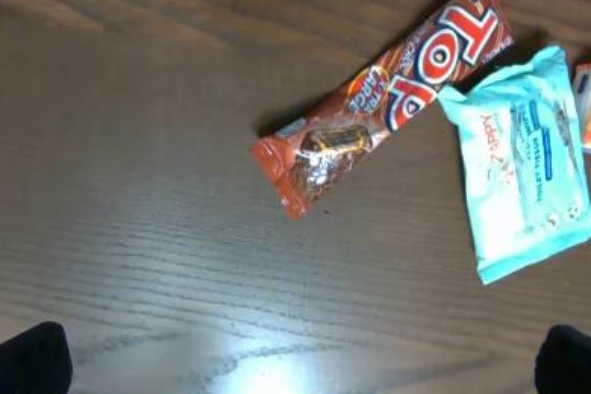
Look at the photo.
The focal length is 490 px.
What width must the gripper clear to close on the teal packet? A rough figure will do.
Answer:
Approximately 0.07 m.
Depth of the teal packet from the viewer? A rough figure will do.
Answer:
It's roughly 0.28 m from the lens.
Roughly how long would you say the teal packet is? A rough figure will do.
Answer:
Roughly 0.12 m at its longest.
